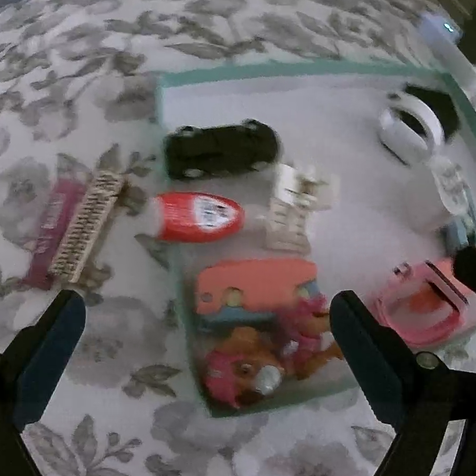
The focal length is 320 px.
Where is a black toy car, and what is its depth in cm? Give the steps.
Position in the image: (248, 146)
Edges: (165, 155), (279, 143)
Span in the image = sqrt((279 - 165)**2 + (155 - 143)**2) = 115 px
Actual span ~ 7.6 cm
Distance from the camera = focal length * actual span / span in the image = 320 * 7.6 / 115 = 21.1 cm
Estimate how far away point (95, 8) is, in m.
0.33
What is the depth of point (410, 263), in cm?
19.5
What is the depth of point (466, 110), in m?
0.23
